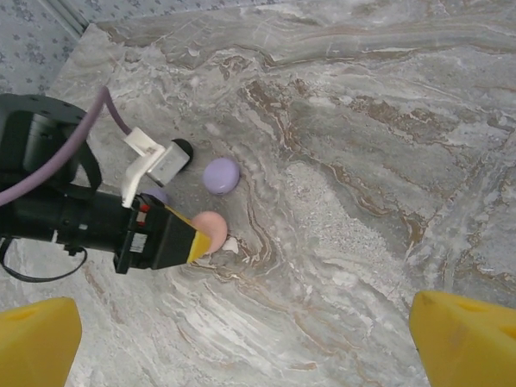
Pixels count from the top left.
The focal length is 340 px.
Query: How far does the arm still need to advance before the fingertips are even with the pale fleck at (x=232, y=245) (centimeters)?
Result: approximately 26.2 centimeters
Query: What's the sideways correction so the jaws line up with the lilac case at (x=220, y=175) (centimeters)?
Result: left: 2.6 centimeters
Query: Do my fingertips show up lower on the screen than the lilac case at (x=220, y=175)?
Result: yes
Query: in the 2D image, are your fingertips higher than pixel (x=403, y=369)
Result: yes
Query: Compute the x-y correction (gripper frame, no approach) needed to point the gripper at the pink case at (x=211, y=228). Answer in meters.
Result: left: 0.034 meters / down: 0.142 meters
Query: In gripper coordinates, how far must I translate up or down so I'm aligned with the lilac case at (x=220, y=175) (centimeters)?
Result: down: 10.2 centimeters
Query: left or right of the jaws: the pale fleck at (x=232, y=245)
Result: left
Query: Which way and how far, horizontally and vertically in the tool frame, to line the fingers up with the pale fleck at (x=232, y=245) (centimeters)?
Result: left: 1.0 centimeters / down: 16.6 centimeters
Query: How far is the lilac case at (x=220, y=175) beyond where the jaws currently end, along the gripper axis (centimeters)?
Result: approximately 32.2 centimeters
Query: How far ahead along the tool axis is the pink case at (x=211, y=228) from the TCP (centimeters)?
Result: approximately 26.0 centimeters
